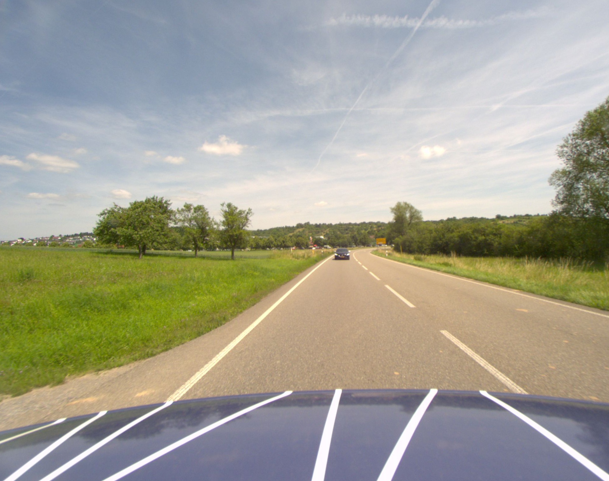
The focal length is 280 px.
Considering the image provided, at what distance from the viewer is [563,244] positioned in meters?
26.4

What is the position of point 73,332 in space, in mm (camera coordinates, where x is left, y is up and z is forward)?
(4402, -1788, 6033)

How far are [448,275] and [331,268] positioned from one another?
360 inches

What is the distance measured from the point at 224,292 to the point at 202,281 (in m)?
1.55

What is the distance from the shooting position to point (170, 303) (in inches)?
337

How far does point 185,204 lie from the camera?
34.2m

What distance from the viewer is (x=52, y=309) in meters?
6.70

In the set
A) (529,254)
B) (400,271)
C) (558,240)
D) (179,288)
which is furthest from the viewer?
(529,254)

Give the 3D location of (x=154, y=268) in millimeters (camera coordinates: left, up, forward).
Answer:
(7822, -1539, 16093)

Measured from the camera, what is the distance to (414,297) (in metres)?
8.65

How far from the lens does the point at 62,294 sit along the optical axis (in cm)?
871

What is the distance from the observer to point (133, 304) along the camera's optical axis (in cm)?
803

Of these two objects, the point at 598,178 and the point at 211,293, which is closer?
the point at 211,293

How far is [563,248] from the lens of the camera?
28.8 meters

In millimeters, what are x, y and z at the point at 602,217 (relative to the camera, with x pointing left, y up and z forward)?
(-25827, 2008, 21384)

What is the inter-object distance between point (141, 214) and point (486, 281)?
86.7 feet

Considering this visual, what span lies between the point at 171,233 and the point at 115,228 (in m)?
9.73

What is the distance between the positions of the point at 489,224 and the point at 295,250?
32394 millimetres

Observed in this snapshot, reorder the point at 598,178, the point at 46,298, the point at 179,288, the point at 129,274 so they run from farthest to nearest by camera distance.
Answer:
the point at 598,178 → the point at 129,274 → the point at 179,288 → the point at 46,298

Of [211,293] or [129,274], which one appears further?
[129,274]

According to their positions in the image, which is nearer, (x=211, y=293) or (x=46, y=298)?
(x=46, y=298)

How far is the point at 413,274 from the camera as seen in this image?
52.0 feet

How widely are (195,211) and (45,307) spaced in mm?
30567
